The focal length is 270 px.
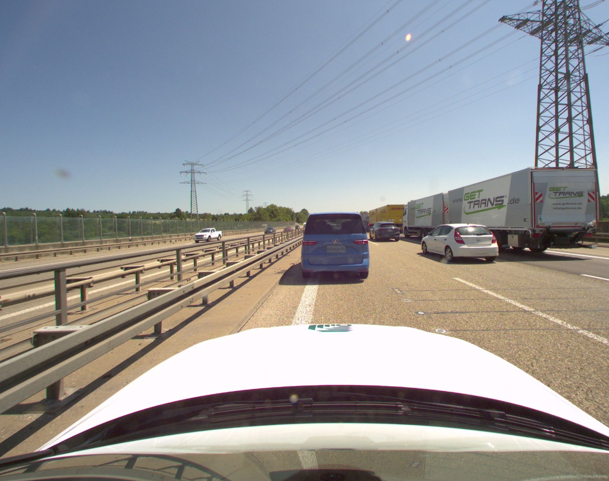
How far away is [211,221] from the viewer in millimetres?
55515

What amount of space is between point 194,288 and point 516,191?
12971 millimetres

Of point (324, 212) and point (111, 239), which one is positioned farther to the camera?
point (111, 239)

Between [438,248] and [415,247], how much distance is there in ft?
16.8

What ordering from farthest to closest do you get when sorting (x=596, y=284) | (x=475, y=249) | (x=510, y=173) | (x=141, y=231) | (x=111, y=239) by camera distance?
(x=141, y=231), (x=111, y=239), (x=510, y=173), (x=475, y=249), (x=596, y=284)

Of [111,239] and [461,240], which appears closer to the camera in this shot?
[461,240]

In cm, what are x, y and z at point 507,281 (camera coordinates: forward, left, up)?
(643, -517, -104)

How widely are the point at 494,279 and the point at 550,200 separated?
6.20 metres

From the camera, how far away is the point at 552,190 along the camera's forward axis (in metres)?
9.70

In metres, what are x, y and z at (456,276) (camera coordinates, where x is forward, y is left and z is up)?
(7.23, -4.29, -1.01)

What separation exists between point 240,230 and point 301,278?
67.7 metres

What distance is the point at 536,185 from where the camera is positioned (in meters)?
9.54

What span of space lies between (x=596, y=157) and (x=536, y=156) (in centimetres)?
802

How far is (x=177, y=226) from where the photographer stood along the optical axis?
1715 inches

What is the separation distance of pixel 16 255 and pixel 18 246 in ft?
5.42

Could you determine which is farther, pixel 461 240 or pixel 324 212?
pixel 461 240

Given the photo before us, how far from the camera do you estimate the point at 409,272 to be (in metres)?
8.10

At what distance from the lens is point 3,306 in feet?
13.2

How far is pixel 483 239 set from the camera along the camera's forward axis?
9.28 m

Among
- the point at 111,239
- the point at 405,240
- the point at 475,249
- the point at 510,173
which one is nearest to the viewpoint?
the point at 475,249

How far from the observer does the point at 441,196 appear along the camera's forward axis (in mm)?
17837

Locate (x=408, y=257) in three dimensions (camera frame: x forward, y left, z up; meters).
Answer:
(11.52, -4.62, -0.75)

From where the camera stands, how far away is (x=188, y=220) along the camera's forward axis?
4751cm
